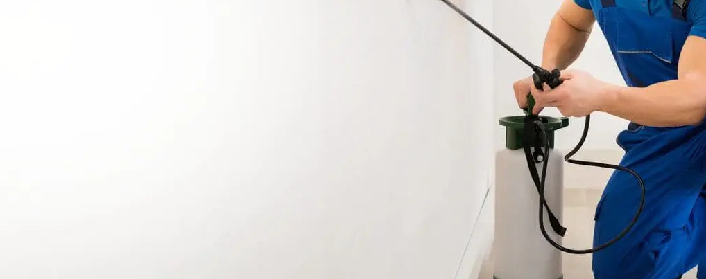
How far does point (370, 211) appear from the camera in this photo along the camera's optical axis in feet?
3.94

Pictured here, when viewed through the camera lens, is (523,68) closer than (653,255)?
No

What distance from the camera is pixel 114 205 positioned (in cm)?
51

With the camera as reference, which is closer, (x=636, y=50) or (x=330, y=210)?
(x=330, y=210)

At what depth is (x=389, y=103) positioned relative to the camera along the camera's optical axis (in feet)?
4.29

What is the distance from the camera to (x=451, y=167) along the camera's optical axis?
208 centimetres

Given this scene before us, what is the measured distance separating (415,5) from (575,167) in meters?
2.41

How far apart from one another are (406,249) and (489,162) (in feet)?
6.25

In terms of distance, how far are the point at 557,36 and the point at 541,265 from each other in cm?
58

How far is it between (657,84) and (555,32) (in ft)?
1.62

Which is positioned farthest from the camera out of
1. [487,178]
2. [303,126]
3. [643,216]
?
[487,178]

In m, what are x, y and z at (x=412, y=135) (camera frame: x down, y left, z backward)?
(-0.01, -0.10, -1.53)

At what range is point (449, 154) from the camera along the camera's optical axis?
2.03m

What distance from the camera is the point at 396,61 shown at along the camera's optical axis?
1.37m

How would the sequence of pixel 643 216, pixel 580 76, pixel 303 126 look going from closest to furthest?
pixel 303 126
pixel 580 76
pixel 643 216

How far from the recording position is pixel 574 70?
6.34 ft

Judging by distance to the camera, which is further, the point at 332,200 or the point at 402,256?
the point at 402,256

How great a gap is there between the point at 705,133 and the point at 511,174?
442mm

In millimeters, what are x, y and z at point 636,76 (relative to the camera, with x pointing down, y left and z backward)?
(-150, -676, -2254)

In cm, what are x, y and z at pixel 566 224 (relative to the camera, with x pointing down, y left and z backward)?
(27, -69, -307)

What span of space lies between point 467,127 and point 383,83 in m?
1.20

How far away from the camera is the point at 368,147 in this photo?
118 cm

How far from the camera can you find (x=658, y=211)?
2230 mm
